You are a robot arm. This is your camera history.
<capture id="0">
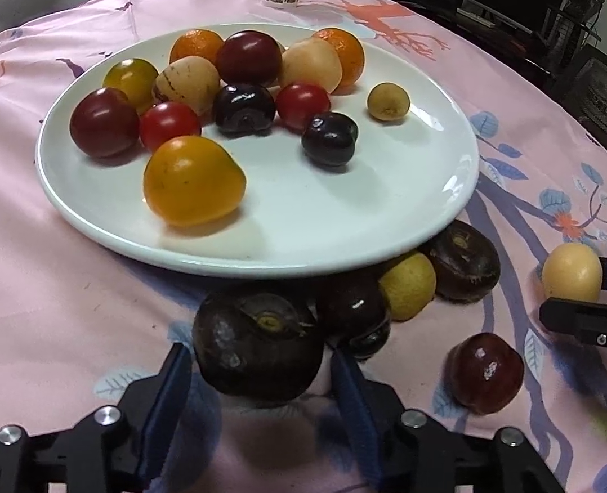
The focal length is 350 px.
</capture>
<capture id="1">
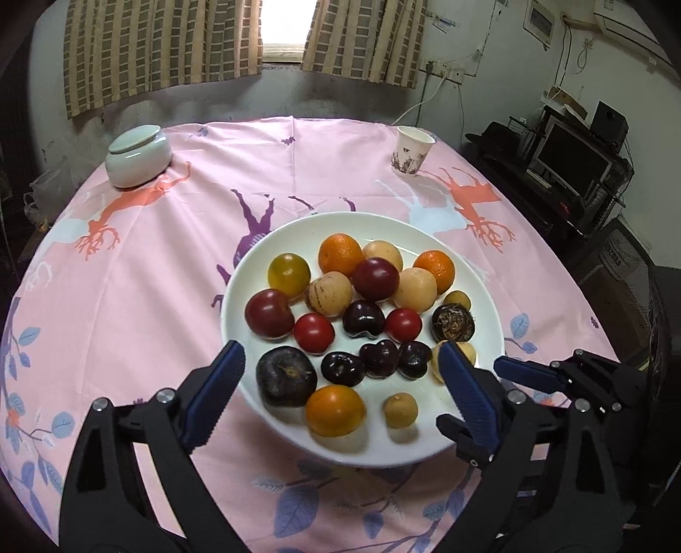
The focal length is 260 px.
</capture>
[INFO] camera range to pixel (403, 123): 105 centimetres.
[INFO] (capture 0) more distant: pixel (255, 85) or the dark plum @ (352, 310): Pixel (255, 85).
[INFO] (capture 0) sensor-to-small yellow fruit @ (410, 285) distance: 13 centimetres.
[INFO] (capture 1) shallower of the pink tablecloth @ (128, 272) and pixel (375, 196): The pink tablecloth @ (128, 272).
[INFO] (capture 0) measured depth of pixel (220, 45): 20 centimetres.
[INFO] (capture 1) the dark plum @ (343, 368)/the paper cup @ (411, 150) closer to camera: The dark plum.
